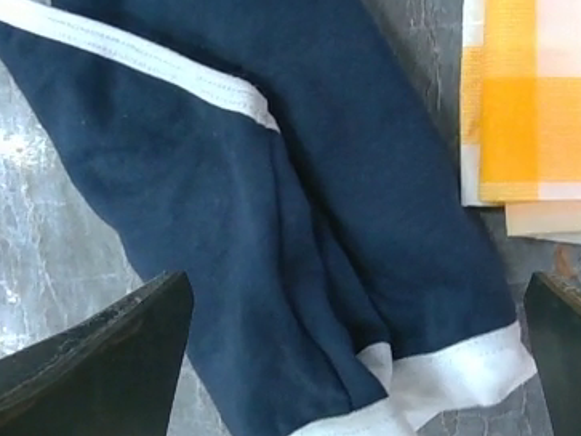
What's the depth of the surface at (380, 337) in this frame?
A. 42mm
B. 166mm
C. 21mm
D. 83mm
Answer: B.
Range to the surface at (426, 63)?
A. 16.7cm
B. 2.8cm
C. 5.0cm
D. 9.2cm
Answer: A.
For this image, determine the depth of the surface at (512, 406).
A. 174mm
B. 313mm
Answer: A.
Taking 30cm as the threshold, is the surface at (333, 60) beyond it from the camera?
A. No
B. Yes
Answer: A.
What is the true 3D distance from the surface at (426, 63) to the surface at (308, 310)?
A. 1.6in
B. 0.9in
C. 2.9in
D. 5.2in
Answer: C.
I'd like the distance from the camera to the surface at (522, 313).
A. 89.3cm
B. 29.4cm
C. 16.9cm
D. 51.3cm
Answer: C.
